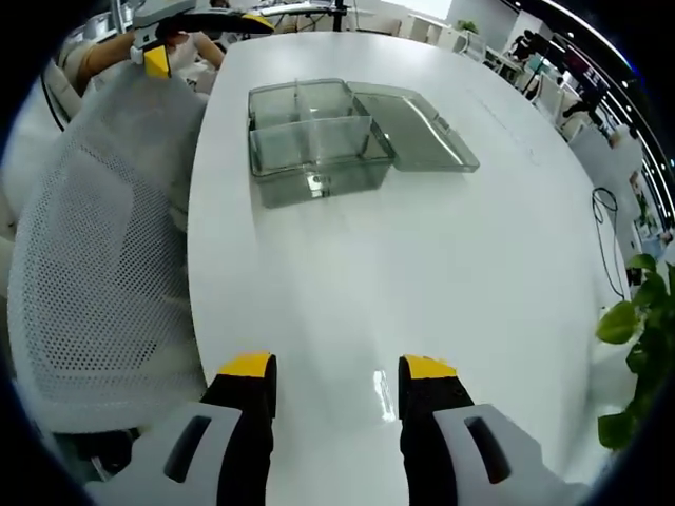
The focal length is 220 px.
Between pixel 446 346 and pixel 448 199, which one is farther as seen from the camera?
pixel 448 199

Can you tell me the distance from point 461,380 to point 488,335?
0.165ft

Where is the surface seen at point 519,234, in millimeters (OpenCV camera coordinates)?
(230, -30, 213)

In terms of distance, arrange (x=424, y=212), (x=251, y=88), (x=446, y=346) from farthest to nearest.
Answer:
(x=251, y=88), (x=424, y=212), (x=446, y=346)

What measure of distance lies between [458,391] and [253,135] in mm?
218

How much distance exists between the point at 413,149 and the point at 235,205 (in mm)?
186

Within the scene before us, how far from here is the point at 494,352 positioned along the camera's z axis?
0.524 feet

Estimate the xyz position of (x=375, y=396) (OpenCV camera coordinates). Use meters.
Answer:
(0.029, 0.105, 0.143)

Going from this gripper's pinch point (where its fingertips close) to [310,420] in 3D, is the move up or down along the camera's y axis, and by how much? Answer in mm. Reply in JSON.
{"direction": "down", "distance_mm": 59}

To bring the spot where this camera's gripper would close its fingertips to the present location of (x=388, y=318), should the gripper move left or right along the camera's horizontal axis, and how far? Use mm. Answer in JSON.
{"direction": "right", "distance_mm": 35}

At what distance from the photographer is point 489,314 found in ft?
0.569

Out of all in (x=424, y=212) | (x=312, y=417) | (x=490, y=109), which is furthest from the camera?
(x=490, y=109)

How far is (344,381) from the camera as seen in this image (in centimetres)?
14.7

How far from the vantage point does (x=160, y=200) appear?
18.3 centimetres

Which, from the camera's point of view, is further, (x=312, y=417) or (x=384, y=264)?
(x=384, y=264)

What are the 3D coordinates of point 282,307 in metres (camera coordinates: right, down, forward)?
(-0.043, 0.038, 0.163)

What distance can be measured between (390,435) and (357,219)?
0.188m

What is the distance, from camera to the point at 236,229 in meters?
0.183

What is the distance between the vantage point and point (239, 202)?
0.633 ft

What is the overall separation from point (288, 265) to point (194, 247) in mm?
93

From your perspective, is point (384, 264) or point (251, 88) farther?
point (251, 88)

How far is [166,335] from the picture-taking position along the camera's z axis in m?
0.129

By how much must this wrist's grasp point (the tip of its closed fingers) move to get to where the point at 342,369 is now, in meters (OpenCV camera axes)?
(-0.001, 0.021, 0.025)

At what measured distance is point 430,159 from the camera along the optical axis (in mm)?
197

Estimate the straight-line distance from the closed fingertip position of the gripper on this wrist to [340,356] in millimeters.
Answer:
30

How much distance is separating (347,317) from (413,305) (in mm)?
56

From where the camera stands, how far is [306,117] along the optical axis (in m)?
0.246
